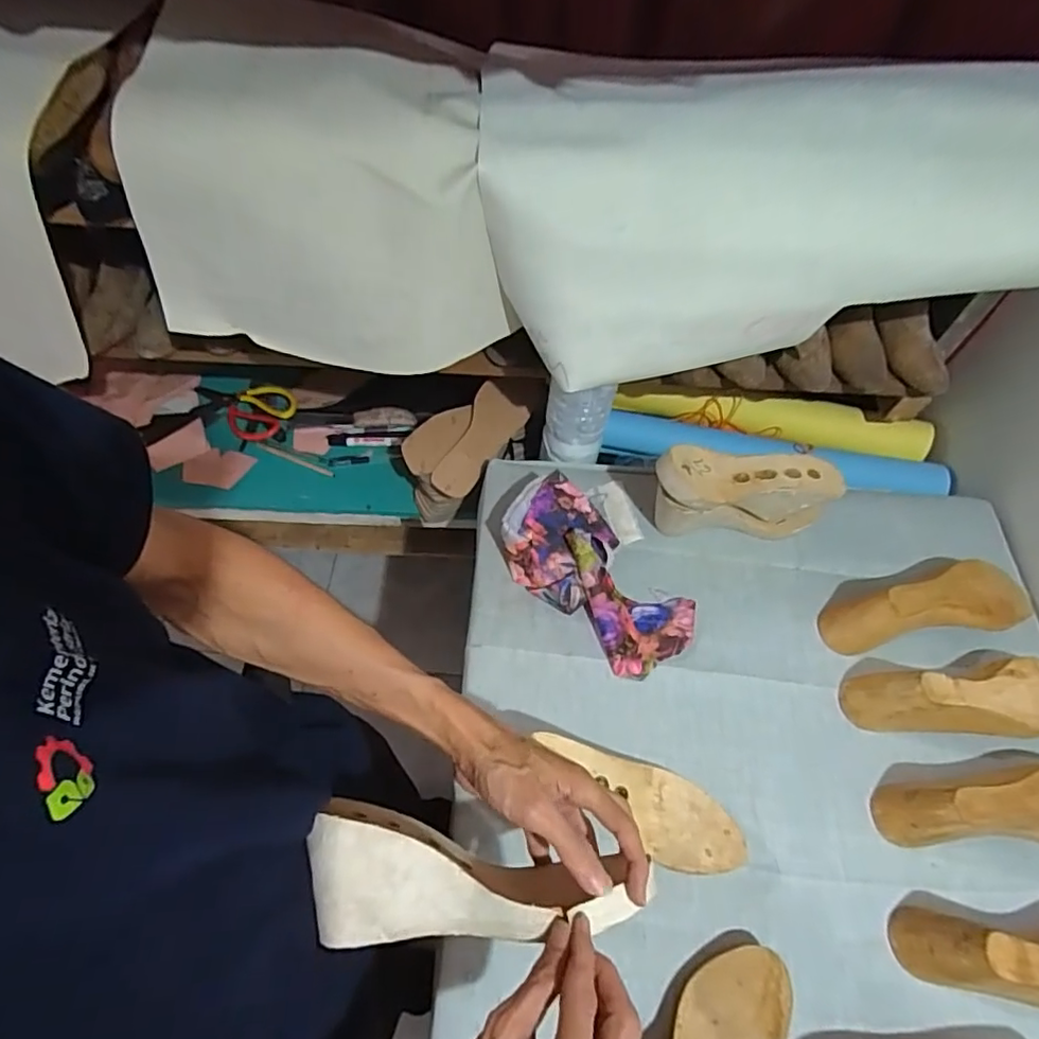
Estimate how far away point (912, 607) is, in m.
0.672
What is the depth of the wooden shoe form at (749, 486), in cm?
74.2
